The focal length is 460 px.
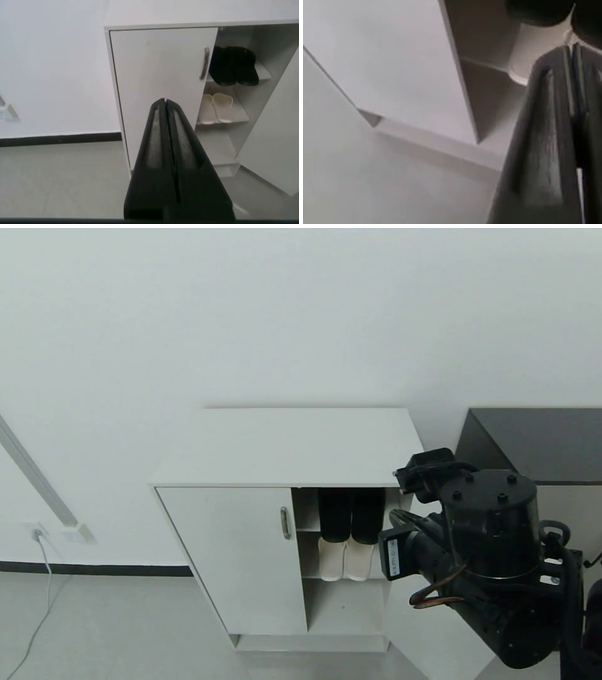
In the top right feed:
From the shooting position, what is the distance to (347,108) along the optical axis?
116.2 cm

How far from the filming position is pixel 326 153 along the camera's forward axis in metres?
1.141

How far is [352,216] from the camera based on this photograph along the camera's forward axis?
1078mm

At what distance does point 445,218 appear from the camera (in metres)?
1.038

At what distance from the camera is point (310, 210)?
43.30 inches
